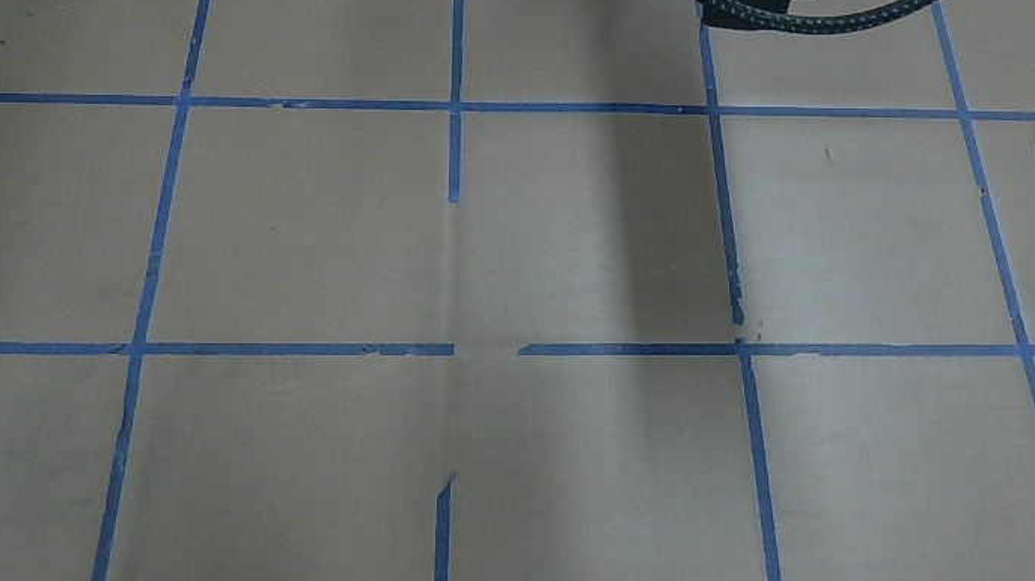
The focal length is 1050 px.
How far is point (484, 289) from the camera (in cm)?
88.0
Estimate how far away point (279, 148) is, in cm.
94.3
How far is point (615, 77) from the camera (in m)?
0.993
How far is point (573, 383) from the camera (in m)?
0.839
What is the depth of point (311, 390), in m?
0.828
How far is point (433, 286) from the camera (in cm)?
87.6
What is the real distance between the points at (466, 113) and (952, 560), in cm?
54.3
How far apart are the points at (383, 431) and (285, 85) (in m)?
0.346
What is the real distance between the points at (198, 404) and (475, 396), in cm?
21.8
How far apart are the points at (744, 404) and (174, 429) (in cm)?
44.7
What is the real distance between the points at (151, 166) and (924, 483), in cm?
69.8
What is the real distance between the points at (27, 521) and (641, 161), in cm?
56.9
